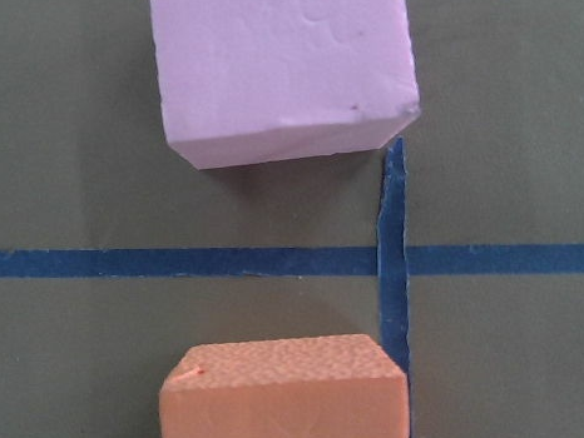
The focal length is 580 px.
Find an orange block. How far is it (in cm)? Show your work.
Pixel: (297, 421)
Edge pixels: (161, 418), (407, 418)
Span in pixels = 407 - 161 = 246 px
Physical span ≈ 5.8 cm
Distance = focal length * physical span / span in pixels = 580 * 5.8 / 246 = 13.7 cm
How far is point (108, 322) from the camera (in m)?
0.201
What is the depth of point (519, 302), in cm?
19.2
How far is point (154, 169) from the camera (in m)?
0.203
